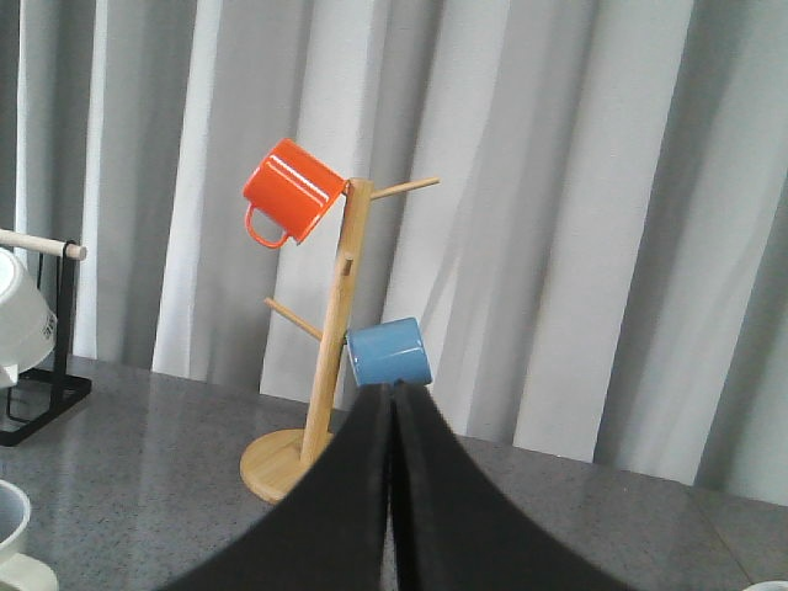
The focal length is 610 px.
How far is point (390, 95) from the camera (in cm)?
67.9
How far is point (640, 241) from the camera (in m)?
0.682
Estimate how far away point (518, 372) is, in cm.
73.4
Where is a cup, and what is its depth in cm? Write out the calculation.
Pixel: (291, 187)
Edge pixels: (253, 174), (316, 222)
Size in the image = √((316 - 253)² + (222 - 174)²) = 79 px
Physical size ≈ 6.6 cm
Depth = focal length · physical size / size in the image = 610 · 6.6 / 79 = 51.0 cm
